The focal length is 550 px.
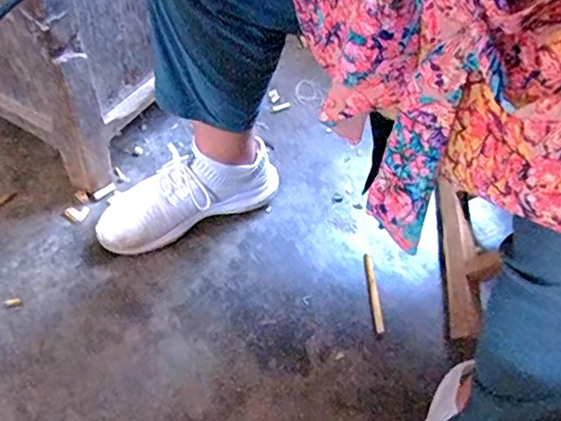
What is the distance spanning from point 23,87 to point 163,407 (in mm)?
438

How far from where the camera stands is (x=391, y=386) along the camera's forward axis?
0.645m

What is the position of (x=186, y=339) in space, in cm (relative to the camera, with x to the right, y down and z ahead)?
(-11.6, 15.8, 66.1)

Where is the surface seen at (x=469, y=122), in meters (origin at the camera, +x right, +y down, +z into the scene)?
(0.085, -0.040, 0.251)

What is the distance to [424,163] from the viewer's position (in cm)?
26.5

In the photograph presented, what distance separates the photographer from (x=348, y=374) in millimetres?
650

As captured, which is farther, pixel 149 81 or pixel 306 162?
pixel 306 162

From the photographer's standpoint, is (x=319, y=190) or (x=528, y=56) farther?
(x=319, y=190)

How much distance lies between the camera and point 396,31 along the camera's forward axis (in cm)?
24.1

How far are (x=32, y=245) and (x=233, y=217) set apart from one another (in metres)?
0.279

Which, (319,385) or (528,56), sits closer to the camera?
(528,56)

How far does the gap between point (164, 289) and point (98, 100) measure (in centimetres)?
26.2

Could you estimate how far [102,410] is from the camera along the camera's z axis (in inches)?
23.80

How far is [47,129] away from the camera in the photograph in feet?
2.354

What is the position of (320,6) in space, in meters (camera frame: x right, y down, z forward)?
(0.021, -0.108, 0.290)

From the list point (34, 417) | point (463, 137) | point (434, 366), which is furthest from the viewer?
point (434, 366)

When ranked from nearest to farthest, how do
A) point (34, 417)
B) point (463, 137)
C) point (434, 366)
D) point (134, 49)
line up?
point (463, 137)
point (34, 417)
point (434, 366)
point (134, 49)

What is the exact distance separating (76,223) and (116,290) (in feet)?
0.417

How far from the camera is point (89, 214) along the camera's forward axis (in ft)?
2.505

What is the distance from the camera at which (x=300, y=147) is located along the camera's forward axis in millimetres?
896

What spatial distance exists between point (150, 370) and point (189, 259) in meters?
0.154

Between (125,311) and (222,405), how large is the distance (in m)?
0.172

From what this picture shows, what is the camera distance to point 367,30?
0.243 metres
